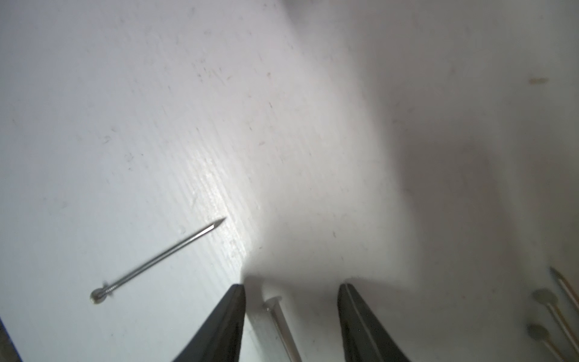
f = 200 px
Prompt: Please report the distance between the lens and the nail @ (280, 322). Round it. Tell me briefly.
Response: Depth: 9 cm.

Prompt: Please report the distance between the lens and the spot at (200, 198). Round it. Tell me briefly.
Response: Depth: 9 cm.

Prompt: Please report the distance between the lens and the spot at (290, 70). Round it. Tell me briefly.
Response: Depth: 8 cm.

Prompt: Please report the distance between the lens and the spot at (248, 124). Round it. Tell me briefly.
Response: Depth: 8 cm.

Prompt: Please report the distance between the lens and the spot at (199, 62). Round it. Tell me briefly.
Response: Depth: 8 cm.

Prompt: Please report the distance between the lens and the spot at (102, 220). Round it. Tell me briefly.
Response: Depth: 9 cm.

